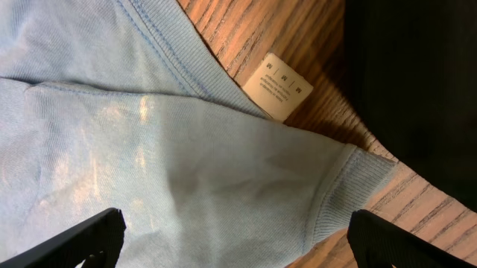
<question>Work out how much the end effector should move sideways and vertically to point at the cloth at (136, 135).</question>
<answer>55 mm left and 15 mm up to line up with the cloth at (136, 135).</answer>
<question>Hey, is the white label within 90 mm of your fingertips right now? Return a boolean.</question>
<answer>true</answer>
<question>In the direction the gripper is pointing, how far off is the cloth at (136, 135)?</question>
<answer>Approx. 47 mm.</answer>
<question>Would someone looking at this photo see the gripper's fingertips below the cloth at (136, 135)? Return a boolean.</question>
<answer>True.</answer>
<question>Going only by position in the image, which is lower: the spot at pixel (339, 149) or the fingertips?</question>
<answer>The fingertips are lower in the image.</answer>
